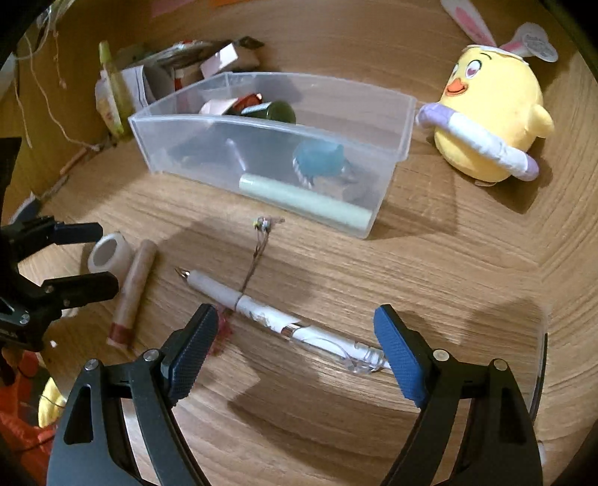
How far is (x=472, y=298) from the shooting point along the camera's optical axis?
0.416 ft

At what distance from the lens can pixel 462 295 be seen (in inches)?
5.10

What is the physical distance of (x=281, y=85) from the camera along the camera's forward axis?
0.770 ft

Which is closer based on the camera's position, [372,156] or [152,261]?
[372,156]

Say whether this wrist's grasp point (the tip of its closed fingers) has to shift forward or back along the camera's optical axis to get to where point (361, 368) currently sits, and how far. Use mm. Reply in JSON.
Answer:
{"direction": "back", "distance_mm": 24}

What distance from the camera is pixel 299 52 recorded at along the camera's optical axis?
10.82 inches

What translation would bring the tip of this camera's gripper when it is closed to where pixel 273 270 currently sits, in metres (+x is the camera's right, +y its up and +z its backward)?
(-0.015, 0.022, -0.019)

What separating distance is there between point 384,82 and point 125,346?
1.412 feet

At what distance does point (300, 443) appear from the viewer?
8.4 cm

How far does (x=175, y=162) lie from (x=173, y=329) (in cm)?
16.3

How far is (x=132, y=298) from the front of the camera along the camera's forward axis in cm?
12.2

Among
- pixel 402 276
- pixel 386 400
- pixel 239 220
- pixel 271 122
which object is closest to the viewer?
pixel 386 400

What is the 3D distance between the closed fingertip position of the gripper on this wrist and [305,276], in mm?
25

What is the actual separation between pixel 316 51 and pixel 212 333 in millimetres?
395

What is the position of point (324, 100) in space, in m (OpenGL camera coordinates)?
(0.035, 0.174, -0.230)

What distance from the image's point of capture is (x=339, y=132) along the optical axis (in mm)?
256

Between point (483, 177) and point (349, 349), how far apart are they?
0.231 meters

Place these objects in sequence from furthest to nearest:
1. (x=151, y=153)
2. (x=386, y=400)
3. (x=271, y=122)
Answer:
(x=151, y=153) > (x=271, y=122) > (x=386, y=400)

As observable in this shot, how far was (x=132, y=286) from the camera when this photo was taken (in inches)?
4.95

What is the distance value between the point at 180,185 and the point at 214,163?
2.43 inches

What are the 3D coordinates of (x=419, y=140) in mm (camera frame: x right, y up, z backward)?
(175, 151, -265)

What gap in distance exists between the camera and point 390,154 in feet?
0.329

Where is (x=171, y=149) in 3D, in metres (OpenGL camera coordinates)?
(-0.118, 0.094, -0.184)

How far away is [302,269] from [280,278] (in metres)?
0.015

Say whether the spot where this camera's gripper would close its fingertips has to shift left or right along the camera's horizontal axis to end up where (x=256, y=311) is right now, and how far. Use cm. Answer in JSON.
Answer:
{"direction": "left", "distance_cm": 2.1}

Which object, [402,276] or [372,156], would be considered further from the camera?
[402,276]

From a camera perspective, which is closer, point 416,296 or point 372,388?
point 372,388
